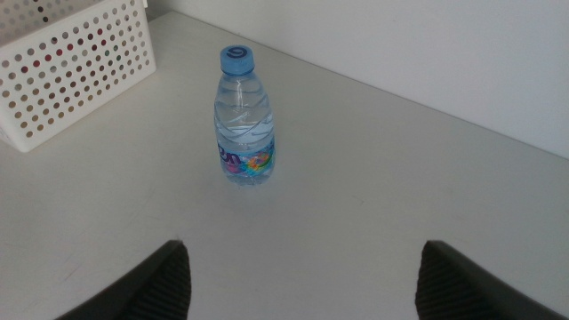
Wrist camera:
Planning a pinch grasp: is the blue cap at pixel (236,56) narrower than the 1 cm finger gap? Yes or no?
no
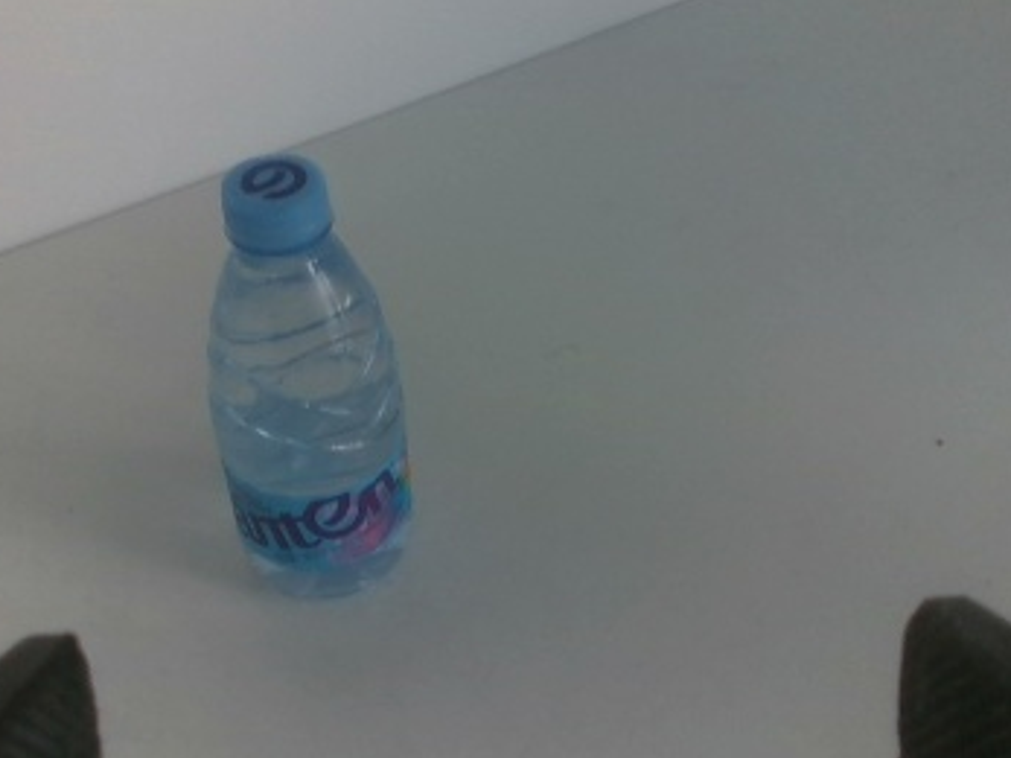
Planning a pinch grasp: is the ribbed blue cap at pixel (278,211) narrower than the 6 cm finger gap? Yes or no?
yes
